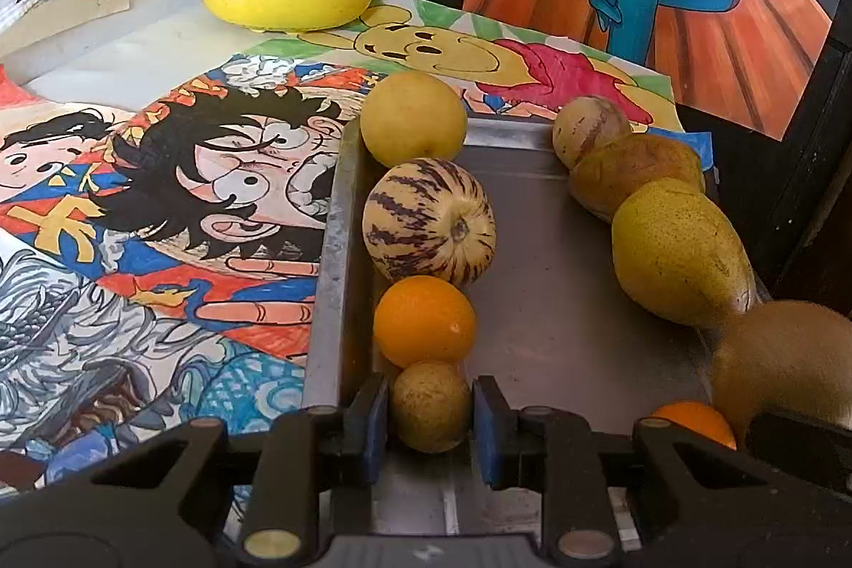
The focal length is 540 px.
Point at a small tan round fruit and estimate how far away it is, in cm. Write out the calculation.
Pixel: (430, 406)
Endpoints: (429, 362), (429, 453)
Size in the image = 453 − 362 = 91 px
Physical size ≈ 2.5 cm
Distance = focal length × physical size ÷ size in the image = 540 × 2.5 ÷ 91 = 14.8 cm
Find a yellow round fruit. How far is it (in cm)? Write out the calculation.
Pixel: (414, 118)
Endpoints: (360, 123), (466, 110)
Size in the image = √((466 − 360)² + (123 − 110)²) = 107 px
Physical size ≈ 5.5 cm
Distance = focal length × physical size ÷ size in the image = 540 × 5.5 ÷ 107 = 27.8 cm
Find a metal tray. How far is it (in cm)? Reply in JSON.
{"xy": [540, 278], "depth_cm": 23.0}
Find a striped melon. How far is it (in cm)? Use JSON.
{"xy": [429, 220], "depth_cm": 18.3}
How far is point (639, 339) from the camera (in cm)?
20.7
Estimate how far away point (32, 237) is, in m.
0.19
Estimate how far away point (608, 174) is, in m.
0.24
